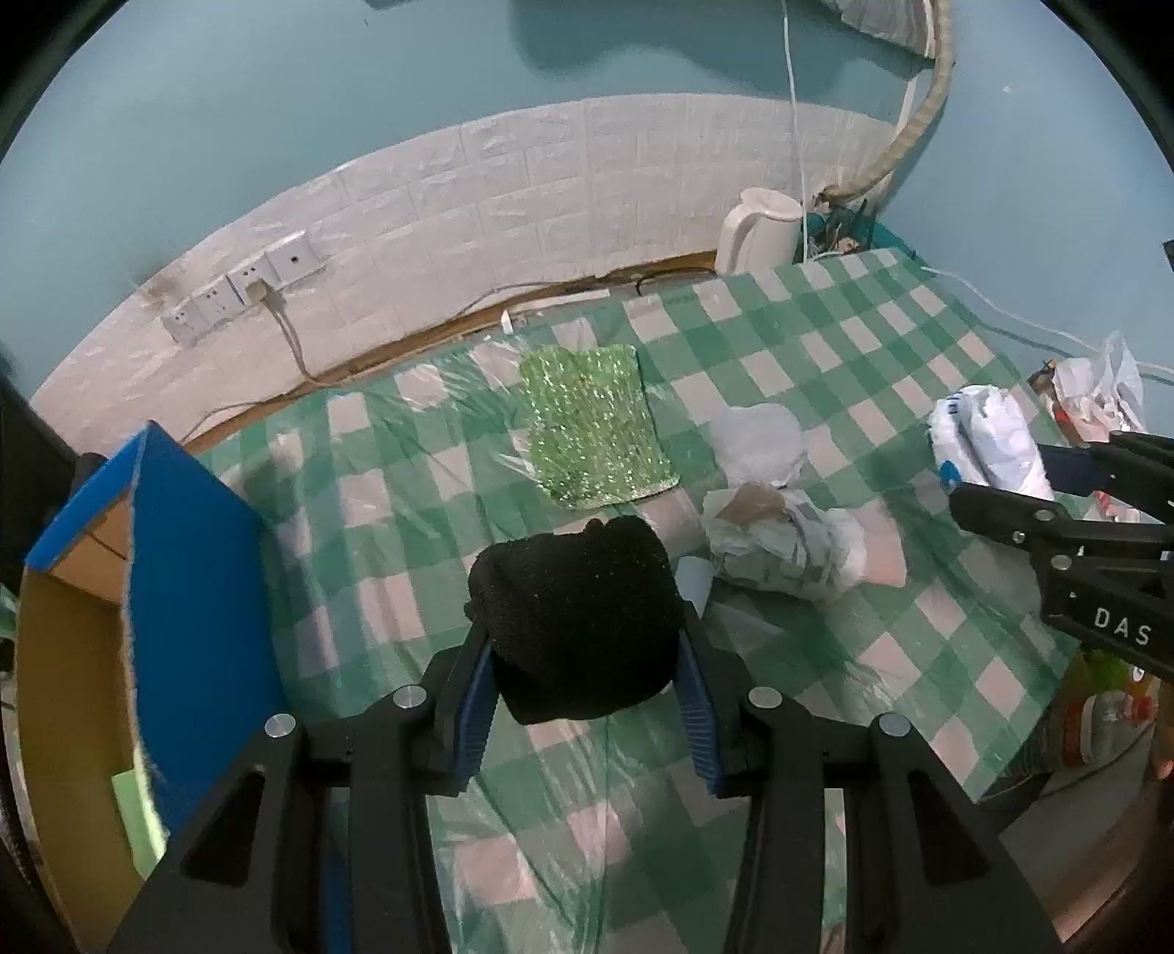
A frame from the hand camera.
Query: Measured side to side, is the black cloth @ [580, 614] larger than 5.9 centimetres? Write 1 for yes and 0 for no.
Result: 0
Query: how far apart the black cloth @ [580, 614] and the glittery green cloth @ [593, 439]
Answer in centimeters.
Result: Somewhere around 16.7 centimetres.
Query: Let me know the depth of the black cloth @ [580, 614]. Answer in centimeters.
Result: 9.9 centimetres from the camera.
Query: I want to know how far the white kettle @ [760, 230] is from the camera. Answer in centimeters.
Result: 64.2 centimetres from the camera.
Query: How far away from the viewer does the glittery green cloth @ [593, 439] sit? Answer in centimeters.
Result: Estimated at 25.5 centimetres.
